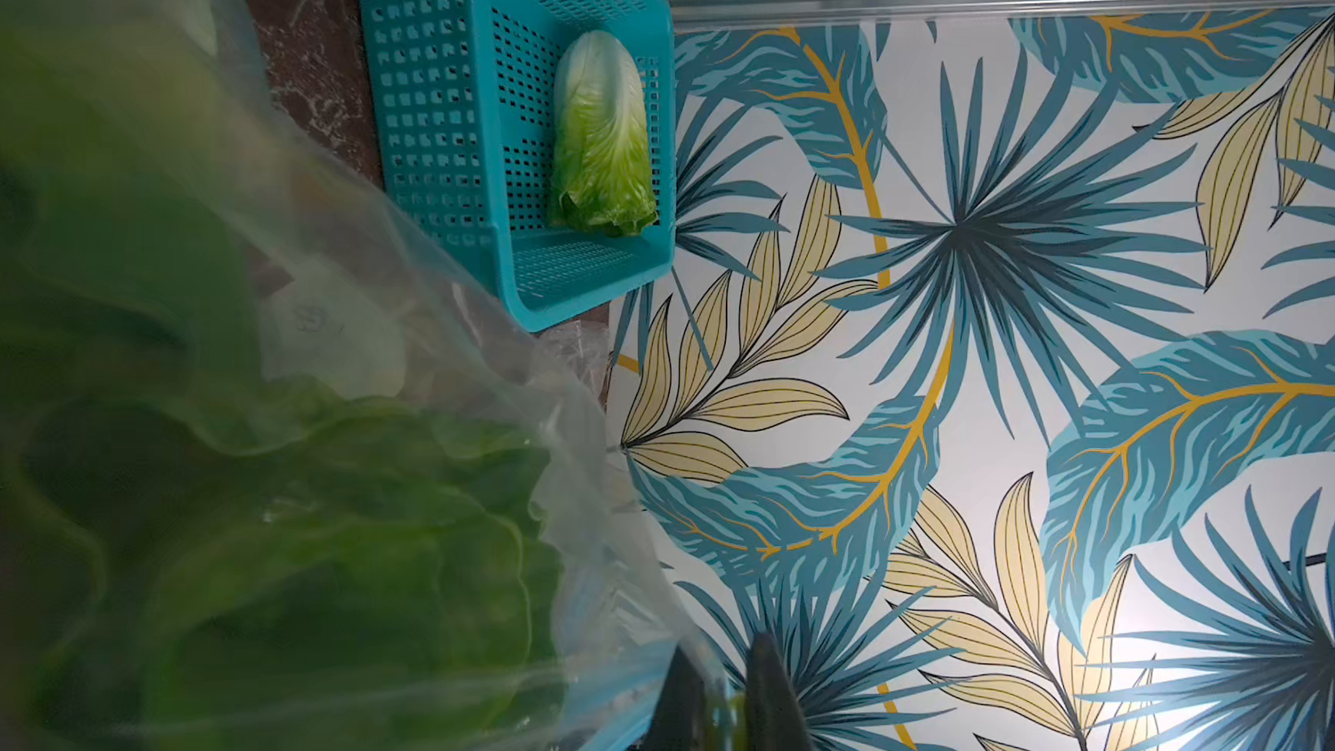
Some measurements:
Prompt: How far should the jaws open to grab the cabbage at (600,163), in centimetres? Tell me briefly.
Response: Something like 8.9 centimetres.

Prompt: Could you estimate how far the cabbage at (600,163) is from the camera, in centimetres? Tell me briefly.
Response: Approximately 48.7 centimetres.

